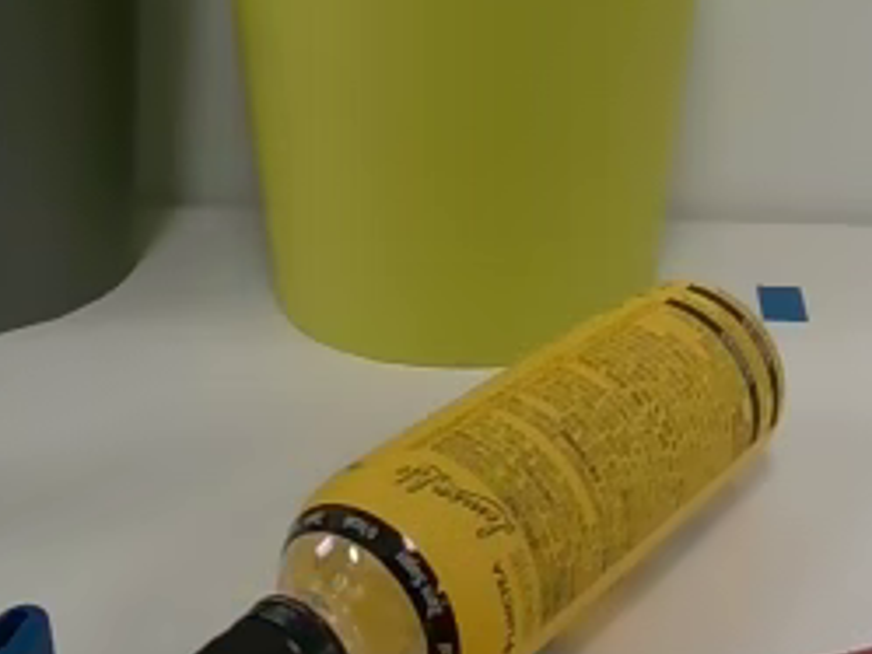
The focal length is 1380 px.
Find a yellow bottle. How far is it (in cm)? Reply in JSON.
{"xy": [464, 547], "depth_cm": 30.6}
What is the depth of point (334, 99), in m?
0.48
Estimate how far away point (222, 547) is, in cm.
40.0
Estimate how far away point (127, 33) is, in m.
0.56
